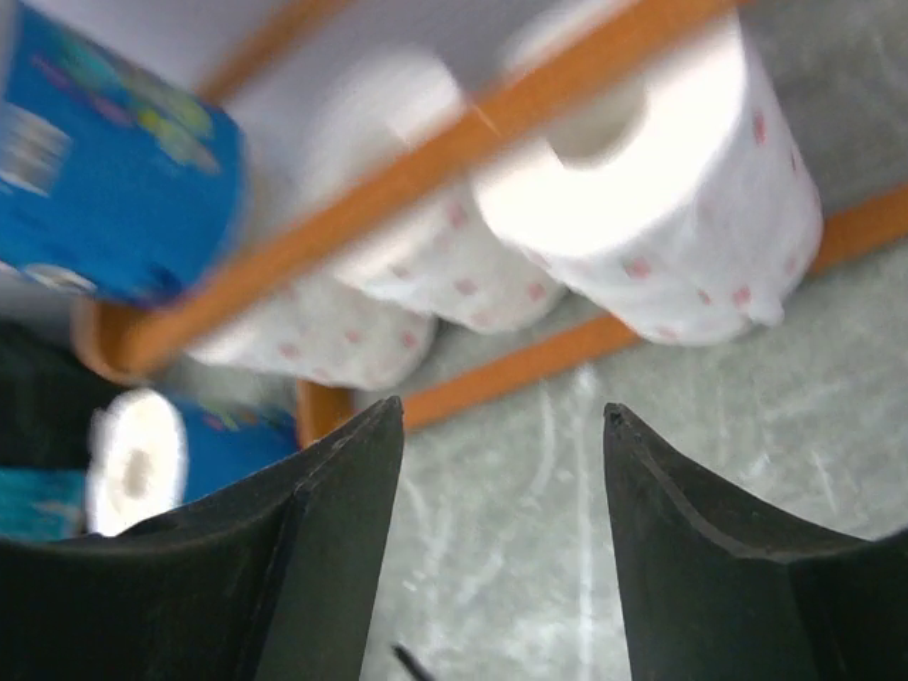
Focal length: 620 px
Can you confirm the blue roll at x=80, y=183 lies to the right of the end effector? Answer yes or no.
no
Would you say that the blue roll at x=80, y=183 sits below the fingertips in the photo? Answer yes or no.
no
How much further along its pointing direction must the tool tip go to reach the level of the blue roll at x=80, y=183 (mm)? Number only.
116
